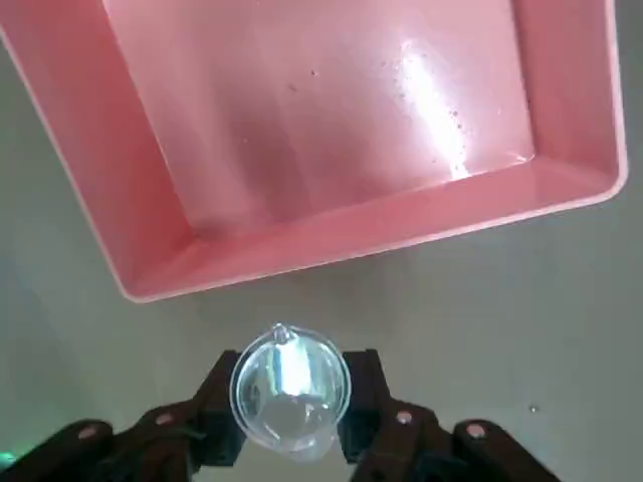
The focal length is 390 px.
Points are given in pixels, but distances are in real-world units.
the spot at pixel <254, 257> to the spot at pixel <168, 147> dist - 13.8 centimeters
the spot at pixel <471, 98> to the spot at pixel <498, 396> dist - 27.3 centimeters
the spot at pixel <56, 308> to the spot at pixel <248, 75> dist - 33.0 centimeters
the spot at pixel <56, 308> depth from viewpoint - 42.2 centimeters
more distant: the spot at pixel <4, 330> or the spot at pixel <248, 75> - the spot at pixel <4, 330>
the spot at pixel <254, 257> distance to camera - 28.6 centimeters
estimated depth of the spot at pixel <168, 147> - 33.9 centimeters
